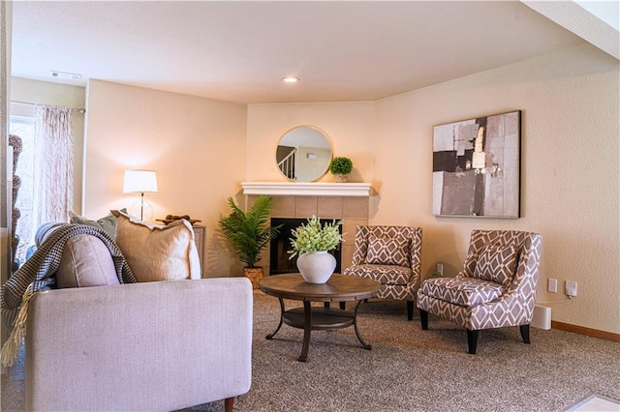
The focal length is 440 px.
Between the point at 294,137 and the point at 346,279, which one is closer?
the point at 346,279

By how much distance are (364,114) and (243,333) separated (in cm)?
399

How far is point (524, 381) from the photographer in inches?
99.9

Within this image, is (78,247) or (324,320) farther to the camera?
(324,320)

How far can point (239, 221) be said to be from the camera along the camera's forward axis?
5371mm

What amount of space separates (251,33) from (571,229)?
9.87 ft

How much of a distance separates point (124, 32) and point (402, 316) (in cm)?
337

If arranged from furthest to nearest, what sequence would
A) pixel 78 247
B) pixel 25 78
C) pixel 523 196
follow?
pixel 25 78, pixel 523 196, pixel 78 247

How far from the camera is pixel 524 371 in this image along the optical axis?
2691 mm

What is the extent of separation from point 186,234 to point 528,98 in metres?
3.32

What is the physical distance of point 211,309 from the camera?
6.25 ft

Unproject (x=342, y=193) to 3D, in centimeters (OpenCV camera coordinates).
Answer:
(39, -15, 529)

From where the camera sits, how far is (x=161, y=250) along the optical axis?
201 cm

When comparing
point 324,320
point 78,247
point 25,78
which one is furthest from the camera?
point 25,78

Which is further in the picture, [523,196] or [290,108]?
[290,108]

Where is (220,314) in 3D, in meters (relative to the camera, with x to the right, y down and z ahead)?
(-0.39, 0.48, 1.93)

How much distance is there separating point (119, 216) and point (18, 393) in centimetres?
102

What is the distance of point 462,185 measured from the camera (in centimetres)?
438

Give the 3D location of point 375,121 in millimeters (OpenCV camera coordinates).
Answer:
(807, -1046, 5426)

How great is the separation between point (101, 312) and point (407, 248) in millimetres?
3209

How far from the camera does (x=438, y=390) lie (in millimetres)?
2381

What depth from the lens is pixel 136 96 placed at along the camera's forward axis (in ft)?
16.6

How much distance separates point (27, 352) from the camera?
1588 millimetres
